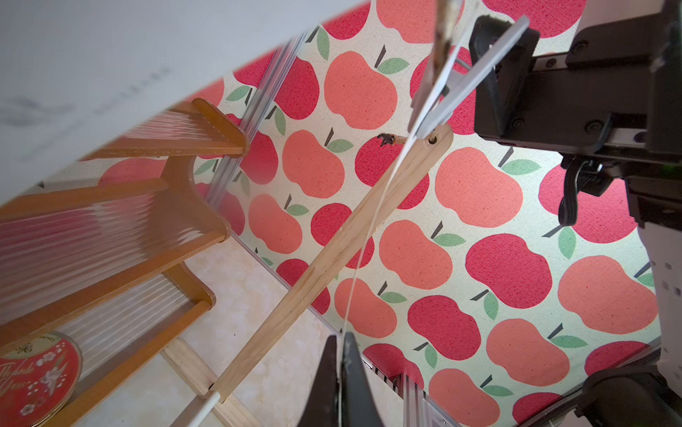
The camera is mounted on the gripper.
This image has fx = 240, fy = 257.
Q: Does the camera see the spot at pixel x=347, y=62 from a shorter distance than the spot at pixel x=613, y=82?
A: no
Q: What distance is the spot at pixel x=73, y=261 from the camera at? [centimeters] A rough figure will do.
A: 24
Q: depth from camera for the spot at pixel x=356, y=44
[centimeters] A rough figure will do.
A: 55
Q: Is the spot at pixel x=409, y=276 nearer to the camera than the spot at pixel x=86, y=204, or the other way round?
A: spot at pixel x=86, y=204
